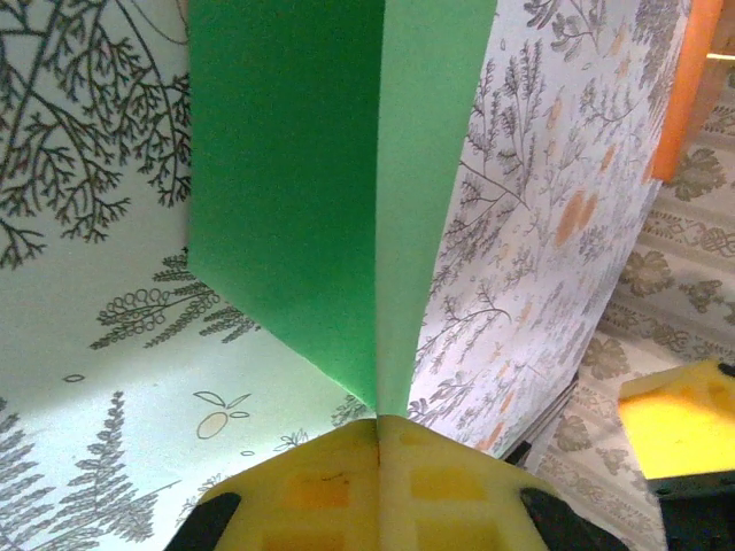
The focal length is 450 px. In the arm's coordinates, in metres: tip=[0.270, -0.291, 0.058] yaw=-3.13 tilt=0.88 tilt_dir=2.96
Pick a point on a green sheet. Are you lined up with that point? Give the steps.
Green sheet: pixel (294, 180)
Spot straight below the gripper: (255, 352)
Error right in the picture ~ -0.001 m
Error up in the picture ~ 0.054 m
Picture right, in the arm's axes = (cos(yaw), sin(yaw)) = (cos(-3.13), sin(-3.13)) = (-1.000, -0.012)
Picture up, in the arm's axes = (-sin(yaw), cos(yaw)) = (0.012, -1.000)
Move = error right * picture right + error up * picture up = -0.001 * (-1.000, -0.012) + 0.054 * (0.012, -1.000) = (0.002, -0.054) m
Target = tip + move = (0.270, -0.291) + (0.002, -0.054) = (0.272, -0.345) m
Length of the move = sqrt(0.002**2 + (-0.054)**2) = 0.054 m
Lined up (within 0.02 m)? 0.054 >= 0.02, so no
